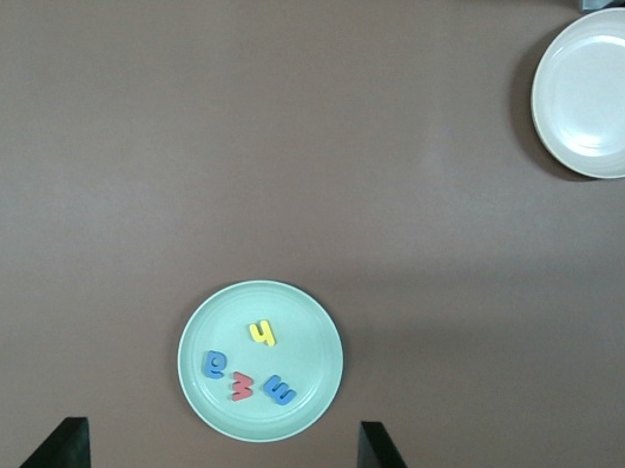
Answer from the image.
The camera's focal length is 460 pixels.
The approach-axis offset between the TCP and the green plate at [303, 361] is 40.5 centimetres.
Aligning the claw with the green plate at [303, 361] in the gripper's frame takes 7.2 centimetres right and 8.7 centimetres down.
